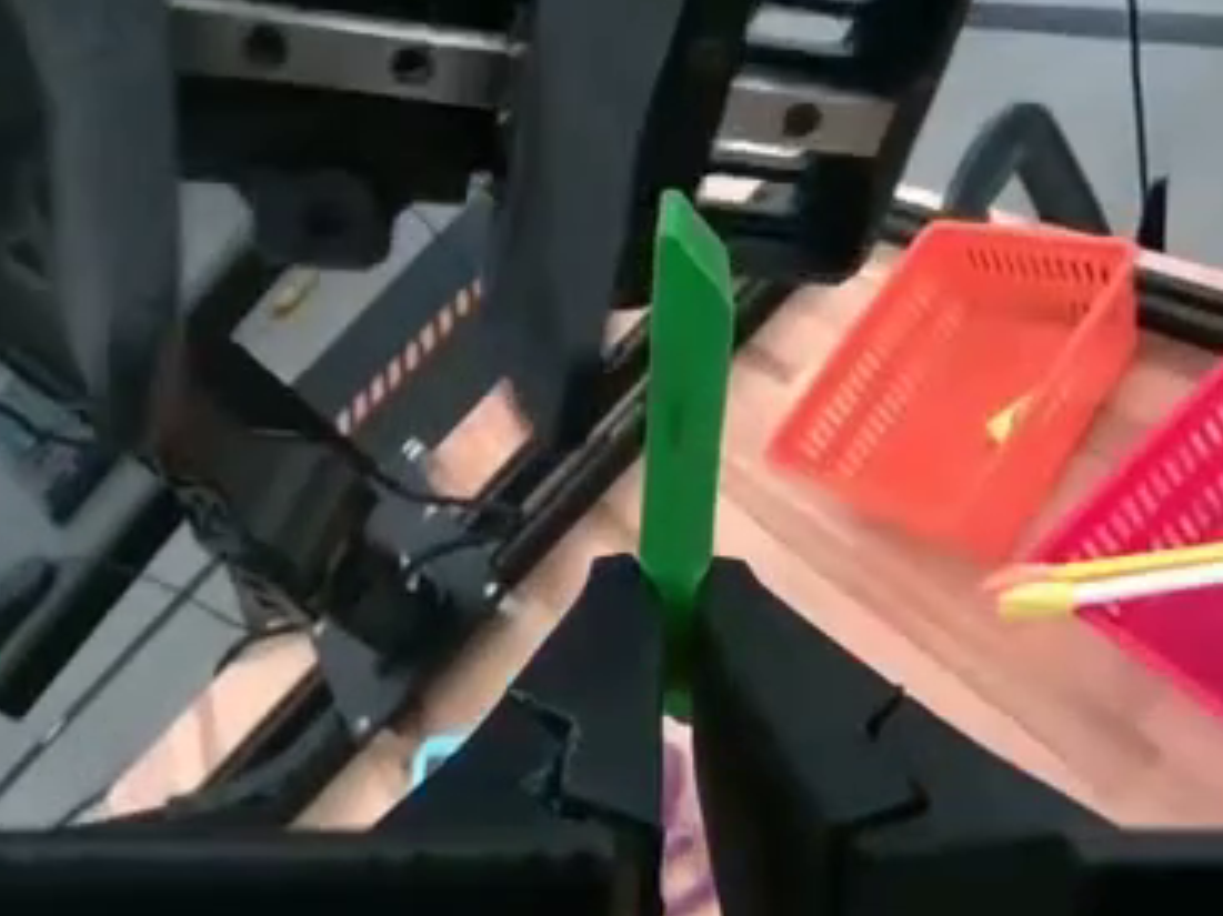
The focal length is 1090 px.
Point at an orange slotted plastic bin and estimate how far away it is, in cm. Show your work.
Position in the image: (938, 421)
Endpoints: (873, 303), (1081, 435)
Span in pixels = sqrt((1081 - 873)^2 + (435 - 303)^2) = 246 px
True span ≈ 11.6 cm
Distance = focal length * true span / span in pixels = 1090 * 11.6 / 246 = 51.4 cm
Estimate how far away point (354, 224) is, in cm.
16.8
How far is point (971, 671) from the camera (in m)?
0.446
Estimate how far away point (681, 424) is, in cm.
9.6
